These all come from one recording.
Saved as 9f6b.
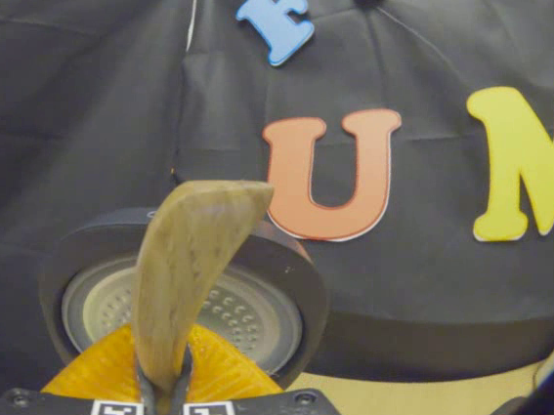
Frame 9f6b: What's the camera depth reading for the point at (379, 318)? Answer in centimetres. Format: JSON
{"result_cm": 62.9}
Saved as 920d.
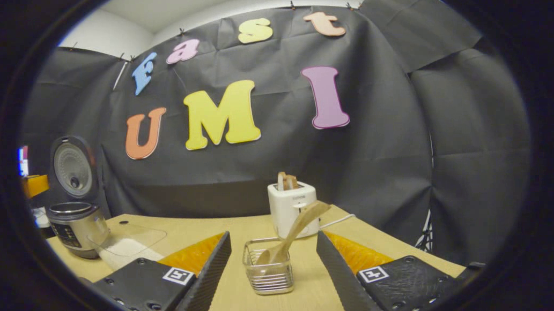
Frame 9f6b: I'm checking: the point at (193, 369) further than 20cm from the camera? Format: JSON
{"result": false}
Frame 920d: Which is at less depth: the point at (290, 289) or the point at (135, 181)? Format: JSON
{"result": "point at (290, 289)"}
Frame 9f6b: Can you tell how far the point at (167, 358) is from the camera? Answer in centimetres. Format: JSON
{"result_cm": 8.8}
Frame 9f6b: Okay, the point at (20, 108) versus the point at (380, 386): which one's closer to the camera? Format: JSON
{"result": "point at (380, 386)"}
